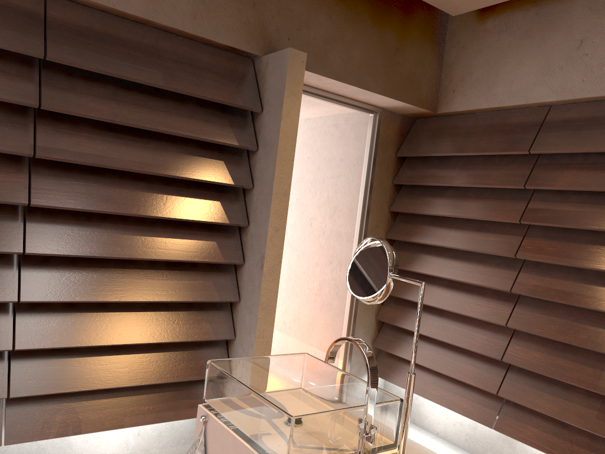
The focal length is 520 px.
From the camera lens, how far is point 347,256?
3.48 m

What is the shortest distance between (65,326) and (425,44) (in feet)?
8.63

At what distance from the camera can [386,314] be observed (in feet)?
11.8

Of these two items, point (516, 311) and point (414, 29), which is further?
point (414, 29)

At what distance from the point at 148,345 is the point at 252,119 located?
47.9 inches

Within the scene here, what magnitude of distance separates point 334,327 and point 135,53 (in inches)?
81.9

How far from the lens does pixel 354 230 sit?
3.49 meters

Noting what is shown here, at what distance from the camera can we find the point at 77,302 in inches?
85.3

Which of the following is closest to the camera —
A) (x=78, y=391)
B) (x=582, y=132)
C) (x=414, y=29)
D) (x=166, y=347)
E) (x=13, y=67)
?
(x=13, y=67)

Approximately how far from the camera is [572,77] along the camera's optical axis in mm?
2742

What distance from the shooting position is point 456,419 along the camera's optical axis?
3.25 m

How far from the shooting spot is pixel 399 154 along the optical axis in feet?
11.8

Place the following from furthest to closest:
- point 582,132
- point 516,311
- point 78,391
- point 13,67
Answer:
1. point 516,311
2. point 582,132
3. point 78,391
4. point 13,67

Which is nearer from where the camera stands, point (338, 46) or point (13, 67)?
point (13, 67)

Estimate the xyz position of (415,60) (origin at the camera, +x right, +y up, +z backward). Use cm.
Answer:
(71, 104, -329)

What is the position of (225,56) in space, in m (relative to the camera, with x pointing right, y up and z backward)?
(-0.38, 0.84, -2.60)

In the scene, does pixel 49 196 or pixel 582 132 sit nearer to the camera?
pixel 49 196

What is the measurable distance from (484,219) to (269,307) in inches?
54.0

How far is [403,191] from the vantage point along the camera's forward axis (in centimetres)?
363

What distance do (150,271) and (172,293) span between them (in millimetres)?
141

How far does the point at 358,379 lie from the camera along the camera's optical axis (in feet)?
4.66

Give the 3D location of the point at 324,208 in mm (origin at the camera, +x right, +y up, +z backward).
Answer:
(141, 118, -3329)

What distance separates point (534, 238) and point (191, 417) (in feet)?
6.55
